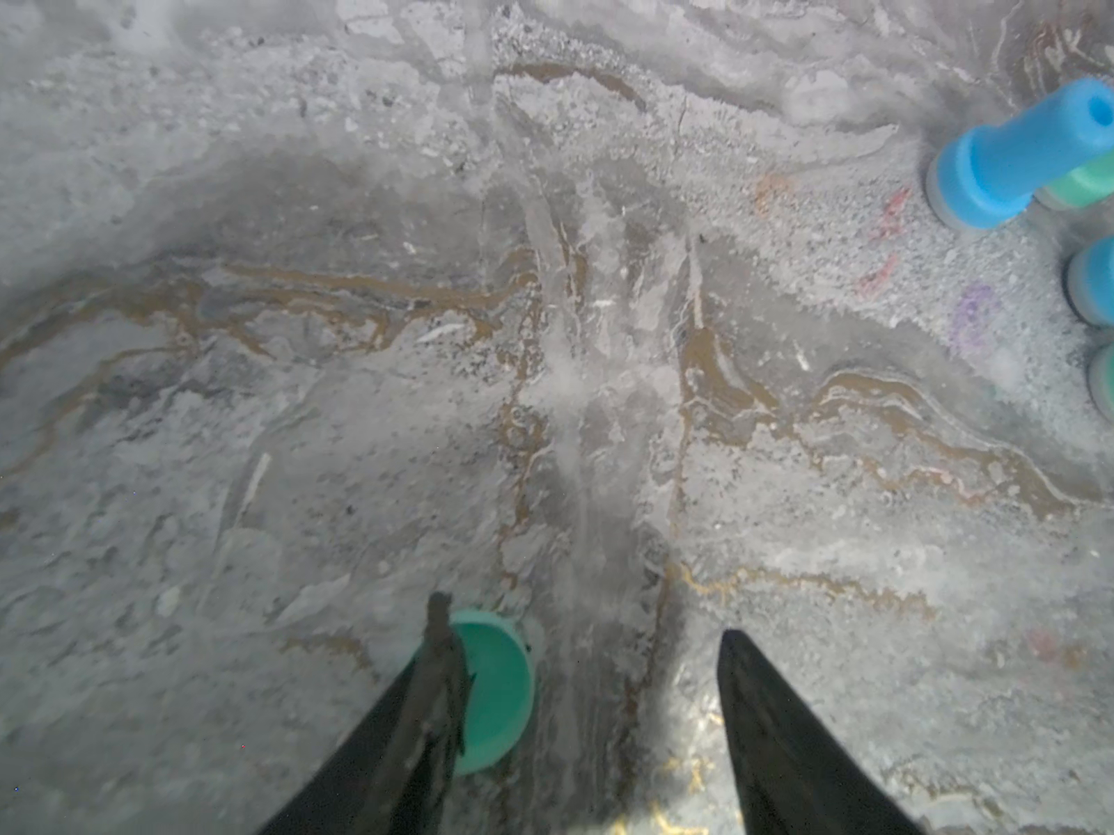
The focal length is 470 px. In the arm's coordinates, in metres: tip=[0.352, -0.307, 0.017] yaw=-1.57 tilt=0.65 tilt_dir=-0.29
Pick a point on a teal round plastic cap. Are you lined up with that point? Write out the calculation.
Teal round plastic cap: pixel (498, 687)
Spot straight below the gripper: (586, 647)
Offset right in the picture: about -0.019 m
Offset up in the picture: about -0.004 m
Picture right, in the arm's axes = (cos(yaw), sin(yaw)) = (cos(-1.57), sin(-1.57)) = (0.001, -1.000)
Picture up, in the arm's axes = (-sin(yaw), cos(yaw)) = (1.000, 0.001)
Move = offset right * picture right + offset up * picture up = -0.019 * (0.001, -1.000) + (-0.004) * (1.000, 0.001) = (-0.004, 0.019) m
Goal = tip + move = (0.352, -0.307) + (-0.004, 0.019) = (0.348, -0.288) m
Length of the move = sqrt((-0.004)^2 + 0.019^2) = 0.019 m
Lined up (within 0.02 m)? 0.019 < 0.02, so yes
